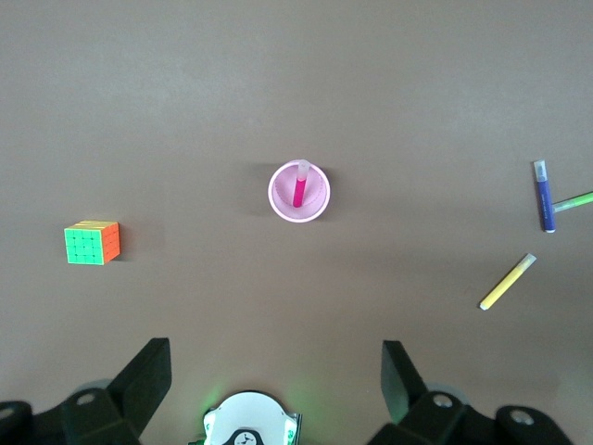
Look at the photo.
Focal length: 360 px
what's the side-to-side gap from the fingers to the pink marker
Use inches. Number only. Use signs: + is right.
0.6
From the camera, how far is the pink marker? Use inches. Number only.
20.5
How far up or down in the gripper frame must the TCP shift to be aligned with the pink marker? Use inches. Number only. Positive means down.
-4.7
